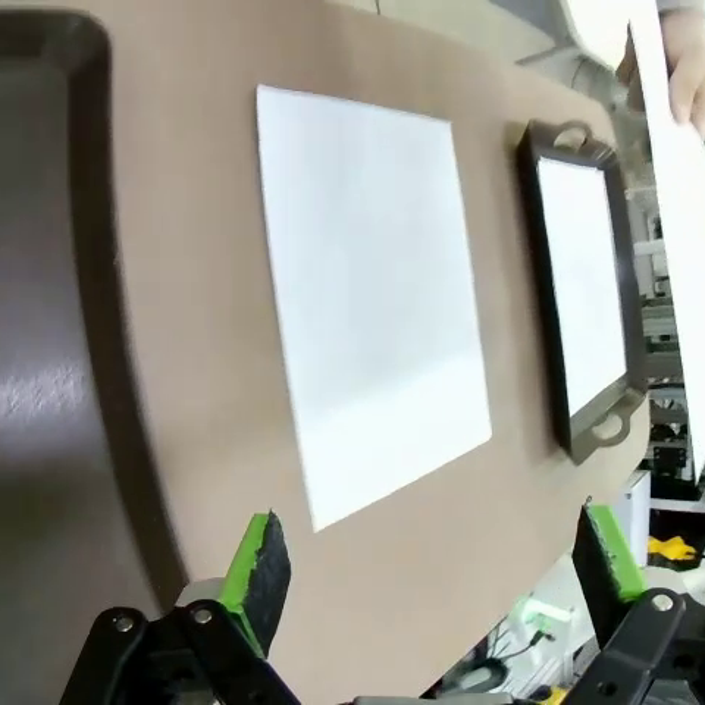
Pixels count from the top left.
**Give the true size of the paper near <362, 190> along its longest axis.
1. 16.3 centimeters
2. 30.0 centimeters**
2.

